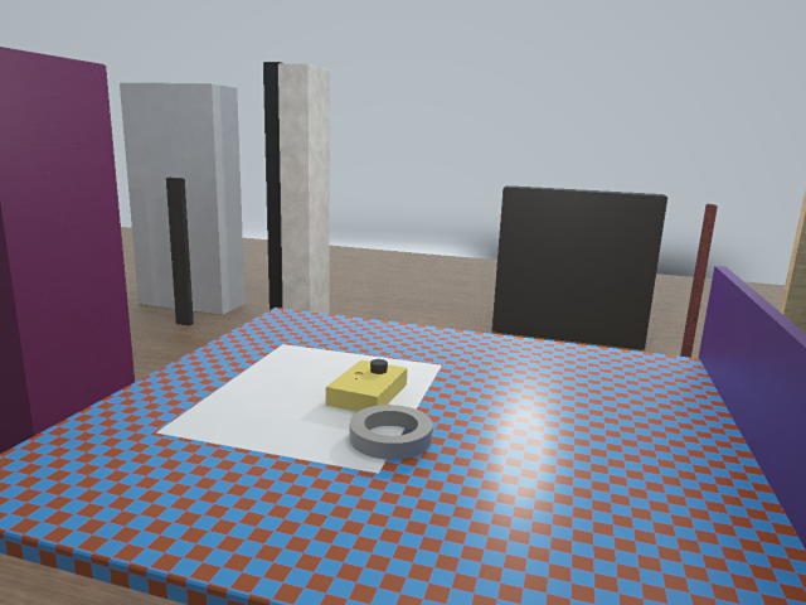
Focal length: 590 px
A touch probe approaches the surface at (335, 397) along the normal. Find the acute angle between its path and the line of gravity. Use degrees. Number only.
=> 90
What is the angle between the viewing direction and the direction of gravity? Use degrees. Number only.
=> 75
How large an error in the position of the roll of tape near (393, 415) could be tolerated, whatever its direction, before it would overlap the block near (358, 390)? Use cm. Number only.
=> 1.4
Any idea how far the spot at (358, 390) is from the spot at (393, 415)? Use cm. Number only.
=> 7.8
